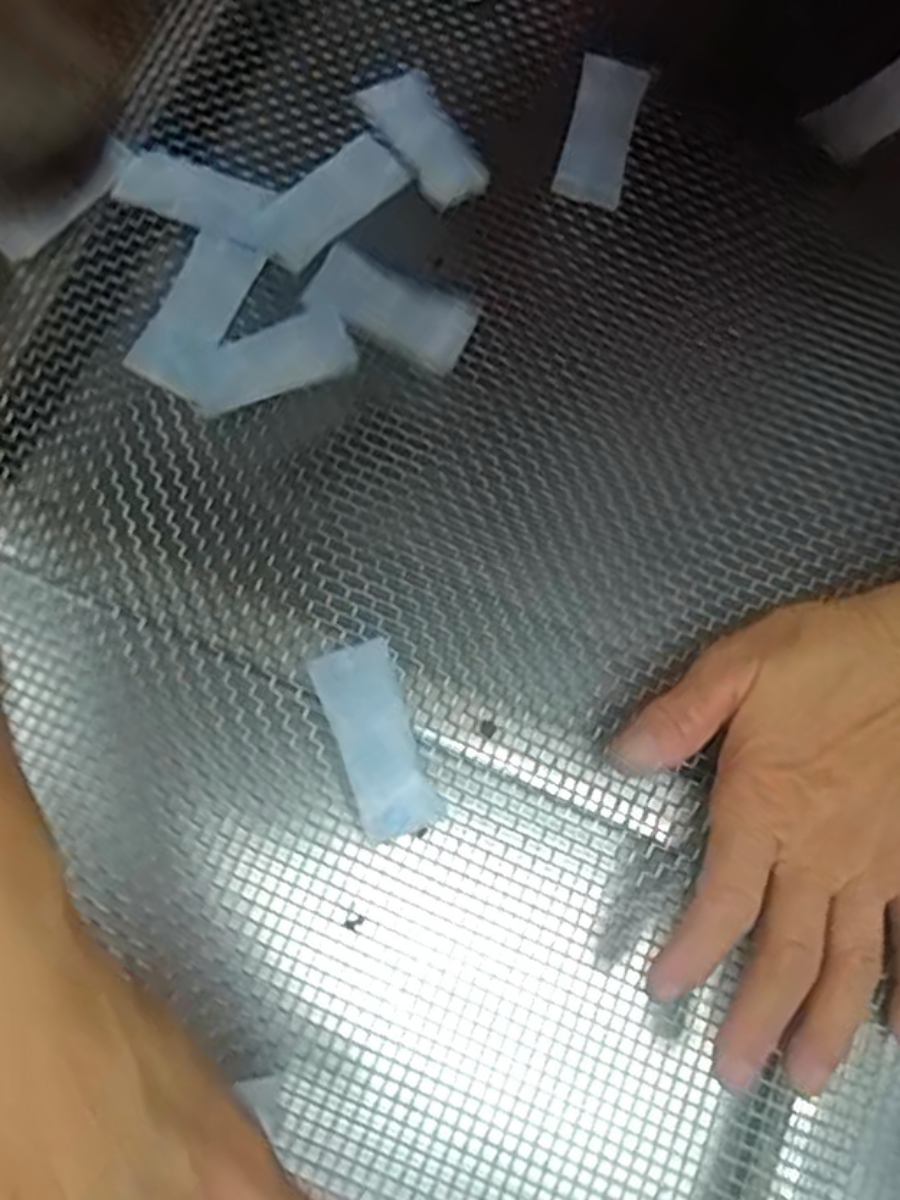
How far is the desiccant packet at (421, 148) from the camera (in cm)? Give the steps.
Edges: (384, 80), (464, 201)
Actual span ≈ 6.2 cm
Span in the image = √((464 − 384)² + (201 − 80)²) = 145 px
Focal length ≈ 930 px
Distance = focal length × actual span ÷ span in the image = 930 × 6.2 ÷ 145 = 39.8 cm
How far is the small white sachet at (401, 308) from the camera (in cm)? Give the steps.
Edges: (318, 269), (467, 344)
Actual span ≈ 6.8 cm
Span in the image = √((467 − 318)² + (344 − 269)²) = 167 px
Distance = focal length × actual span ÷ span in the image = 930 × 6.8 ÷ 167 = 37.9 cm
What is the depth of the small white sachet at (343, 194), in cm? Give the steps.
Edges: (263, 251), (389, 149)
Actual span ≈ 6.8 cm
Span in the image = √((389 − 263)² + (251 − 149)²) = 162 px
Distance = focal length × actual span ÷ span in the image = 930 × 6.8 ÷ 162 = 39.0 cm
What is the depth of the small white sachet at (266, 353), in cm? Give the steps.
Edges: (196, 403), (356, 349)
Actual span ≈ 6.8 cm
Span in the image = √((356 − 196)² + (403 − 349)²) = 169 px
Distance = focal length × actual span ÷ span in the image = 930 × 6.8 ÷ 169 = 37.4 cm
